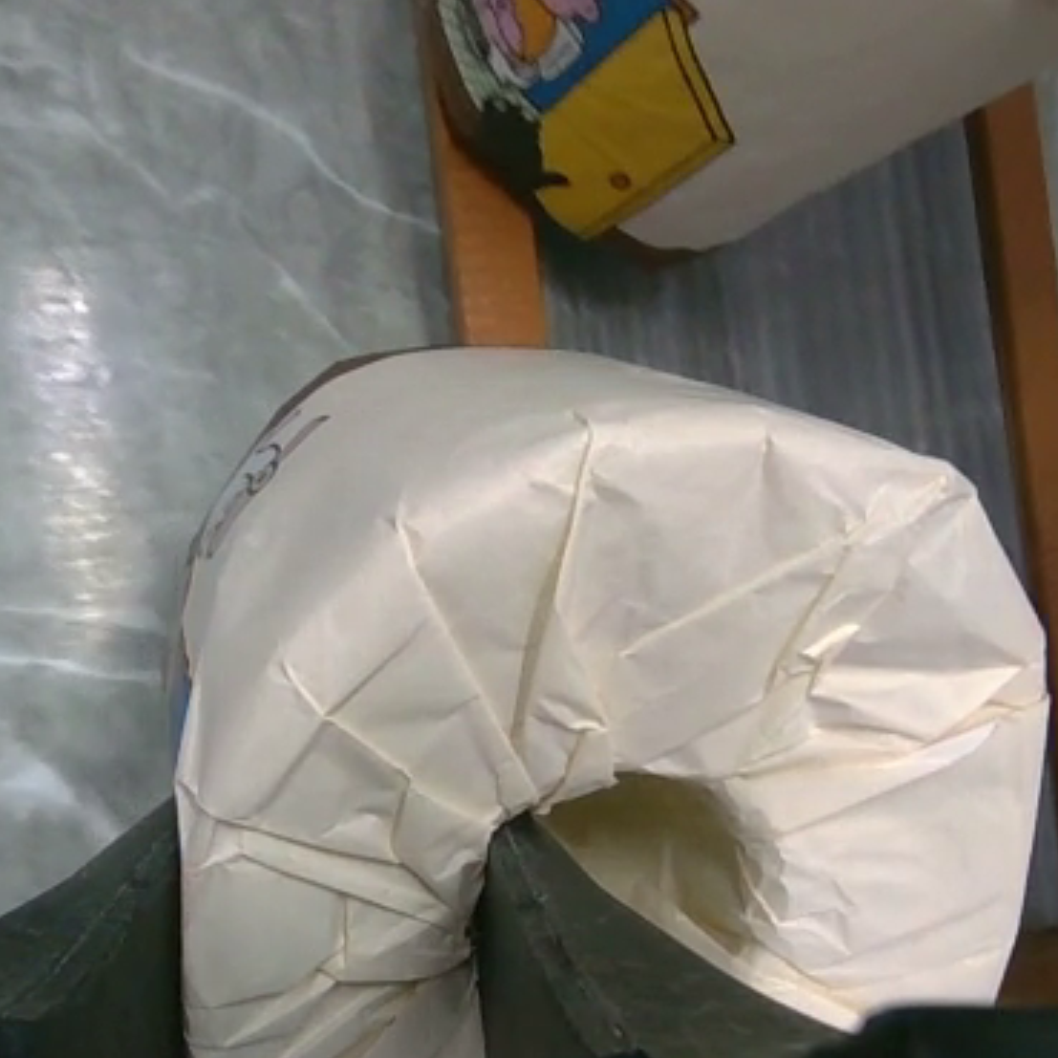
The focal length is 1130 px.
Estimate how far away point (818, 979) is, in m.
0.13
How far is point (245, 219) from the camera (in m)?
0.27
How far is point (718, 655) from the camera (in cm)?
11.8
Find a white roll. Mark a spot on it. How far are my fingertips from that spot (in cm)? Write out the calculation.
Where the fingertips would meet: at (341, 816), depth ~ 14.9 cm
White roll: at (497, 583), depth ~ 11.1 cm
Forward = object depth - fingertip depth = 11.1 - 14.9 = -3.8 cm
Right of the fingertips ~ 1.7 cm
Down from the fingertips ~ -2.8 cm
Distance = sqrt(forward**2 + right**2 + down**2) = sqrt((-3.8)**2 + 1.7**2 + (-2.8)**2) = 5.0 cm
